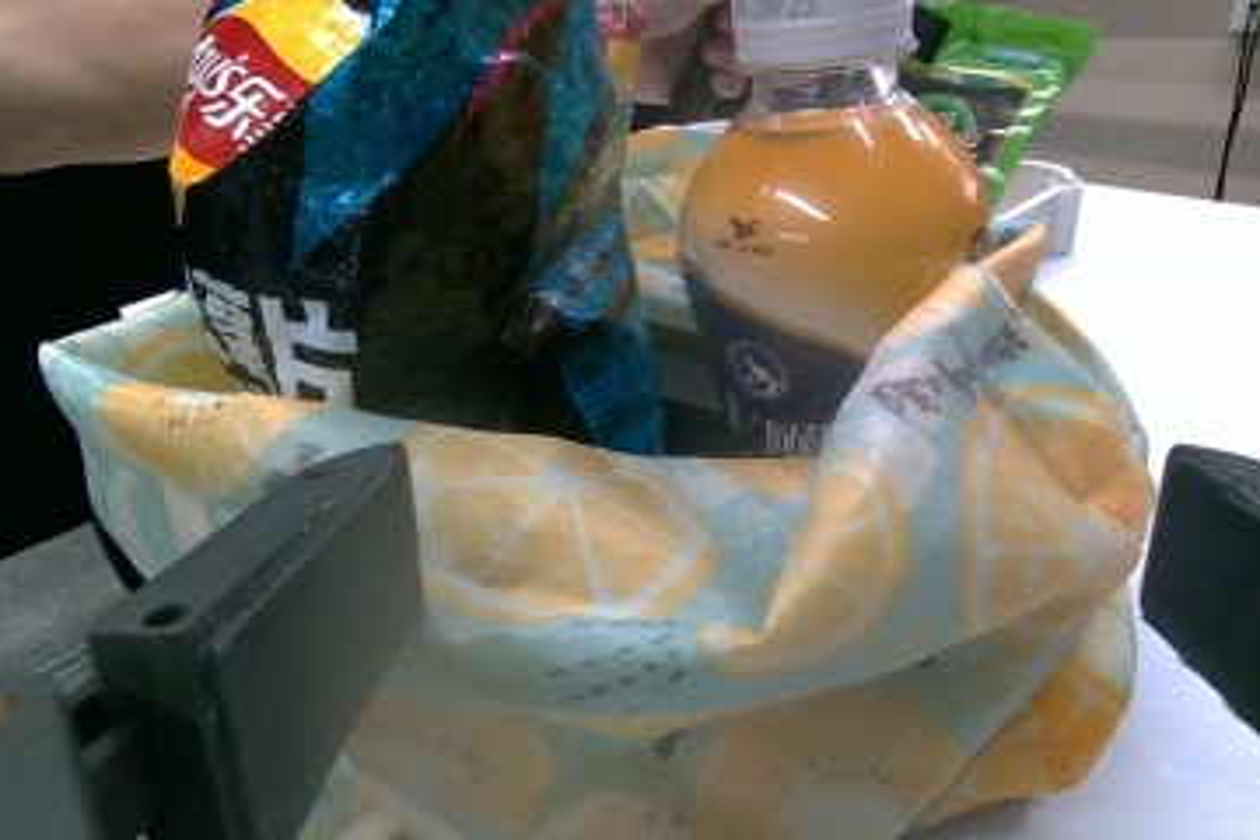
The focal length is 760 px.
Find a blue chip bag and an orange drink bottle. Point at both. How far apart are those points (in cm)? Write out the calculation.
Blue chip bag: at (404, 194), depth ≈ 10.6 cm
Orange drink bottle: at (834, 225), depth ≈ 12.7 cm
Offset across the image ≈ 6.4 cm
Depth offset = 12.7 - 10.6 = 2.1 cm
Total distance = √(offset across the image² + depth offset²) = √(6.4² + 2.1²) = 6.7 cm
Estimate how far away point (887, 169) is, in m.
0.128
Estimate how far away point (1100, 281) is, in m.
0.373
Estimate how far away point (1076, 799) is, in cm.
17.1
